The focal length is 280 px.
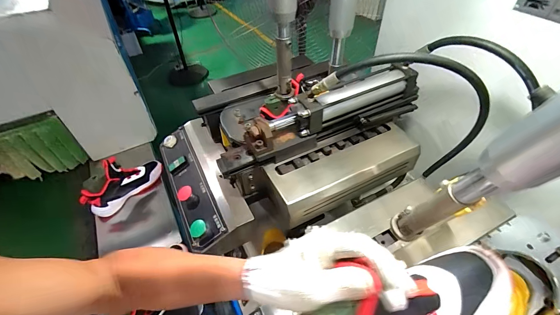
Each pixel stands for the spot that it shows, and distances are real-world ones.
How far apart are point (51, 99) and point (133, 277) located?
970mm

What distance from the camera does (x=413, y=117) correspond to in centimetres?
83.3

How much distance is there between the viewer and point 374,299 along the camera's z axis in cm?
24.9

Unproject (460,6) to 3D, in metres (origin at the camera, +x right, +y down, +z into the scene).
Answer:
(0.480, -0.401, 0.735)

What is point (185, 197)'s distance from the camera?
682mm

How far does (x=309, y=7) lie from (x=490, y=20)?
0.560 meters

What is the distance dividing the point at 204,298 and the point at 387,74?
2.065 feet

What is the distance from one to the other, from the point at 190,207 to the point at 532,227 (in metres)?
0.750

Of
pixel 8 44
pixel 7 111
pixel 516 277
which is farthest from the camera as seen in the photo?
pixel 8 44

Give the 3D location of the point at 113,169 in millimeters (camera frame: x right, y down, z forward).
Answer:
(-553, 39, 918)

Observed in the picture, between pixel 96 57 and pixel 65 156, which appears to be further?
pixel 65 156

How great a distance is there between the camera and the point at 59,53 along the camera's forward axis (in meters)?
0.880

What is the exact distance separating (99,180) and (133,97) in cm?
34.8

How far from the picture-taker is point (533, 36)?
28.30 inches

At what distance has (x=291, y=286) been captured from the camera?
0.275m

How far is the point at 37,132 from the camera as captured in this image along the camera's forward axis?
96.1cm

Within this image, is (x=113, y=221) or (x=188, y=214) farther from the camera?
(x=113, y=221)

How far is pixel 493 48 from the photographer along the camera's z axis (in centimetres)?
52.9

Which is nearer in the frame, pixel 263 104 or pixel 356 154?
pixel 356 154

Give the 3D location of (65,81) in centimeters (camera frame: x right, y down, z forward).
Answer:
(-74.5, -26.4, 96.1)

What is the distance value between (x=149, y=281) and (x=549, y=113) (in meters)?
0.445

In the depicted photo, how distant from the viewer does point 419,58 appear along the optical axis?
495mm

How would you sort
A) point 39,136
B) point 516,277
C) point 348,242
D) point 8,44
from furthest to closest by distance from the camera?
point 39,136 → point 8,44 → point 516,277 → point 348,242
